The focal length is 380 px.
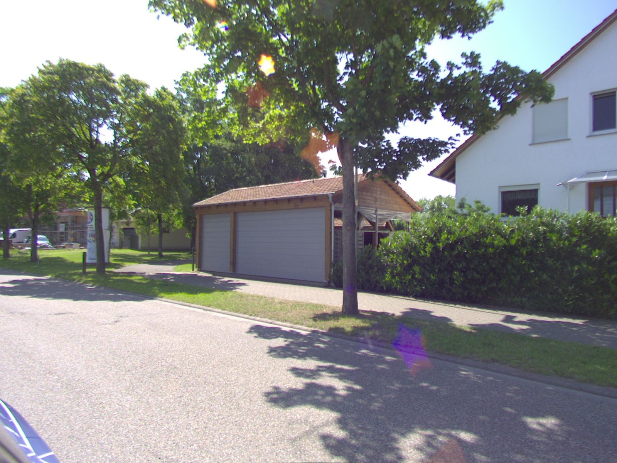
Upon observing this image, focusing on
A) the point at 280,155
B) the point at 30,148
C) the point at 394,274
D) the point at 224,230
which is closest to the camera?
the point at 394,274

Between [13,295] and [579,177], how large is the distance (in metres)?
17.0

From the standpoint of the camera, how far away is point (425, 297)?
1059 centimetres

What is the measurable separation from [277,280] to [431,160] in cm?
877

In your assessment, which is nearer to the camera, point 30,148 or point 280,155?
point 30,148

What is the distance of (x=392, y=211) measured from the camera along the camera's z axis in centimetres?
1630

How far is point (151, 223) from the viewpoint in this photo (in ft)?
125

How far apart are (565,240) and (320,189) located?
26.7 feet

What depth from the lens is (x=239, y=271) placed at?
16737mm

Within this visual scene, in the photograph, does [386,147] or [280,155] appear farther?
[280,155]

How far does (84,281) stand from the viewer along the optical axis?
1474 cm

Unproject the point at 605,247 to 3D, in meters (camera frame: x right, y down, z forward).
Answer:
(6.13, 0.32, 7.75)

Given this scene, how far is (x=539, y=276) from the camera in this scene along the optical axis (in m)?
8.52

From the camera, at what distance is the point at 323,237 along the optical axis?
13.6 meters

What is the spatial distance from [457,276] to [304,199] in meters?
6.33

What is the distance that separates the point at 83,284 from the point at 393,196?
1245cm

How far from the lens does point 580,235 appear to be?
26.7ft

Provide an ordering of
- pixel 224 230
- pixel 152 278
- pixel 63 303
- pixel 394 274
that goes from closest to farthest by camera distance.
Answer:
pixel 63 303 → pixel 394 274 → pixel 152 278 → pixel 224 230

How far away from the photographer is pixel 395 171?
26.4 feet

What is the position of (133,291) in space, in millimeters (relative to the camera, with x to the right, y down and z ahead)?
(-5400, 1802, 12053)

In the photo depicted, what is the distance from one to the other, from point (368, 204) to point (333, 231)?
97.5 inches

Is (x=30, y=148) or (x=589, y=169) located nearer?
(x=589, y=169)

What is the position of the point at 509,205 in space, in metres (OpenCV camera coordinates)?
(7.90, -1.01, 14.92)
